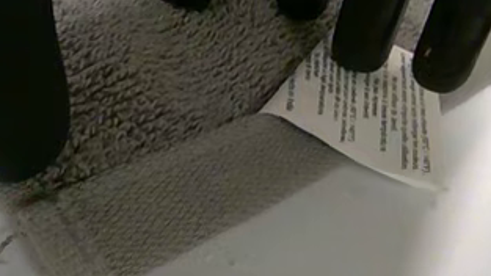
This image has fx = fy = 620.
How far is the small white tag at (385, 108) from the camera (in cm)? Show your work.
Physical size ~ 4.1 cm
Opposite edges: (301, 64), (438, 136)
Apparent size = sqrt((438 - 301)**2 + (136 - 64)**2) = 155 px
Distance from the camera = focal length * physical size / apparent size = 620 * 4.1 / 155 = 16.4 cm
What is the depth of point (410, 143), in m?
0.158
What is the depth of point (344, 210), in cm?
13.7
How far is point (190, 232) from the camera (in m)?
0.123
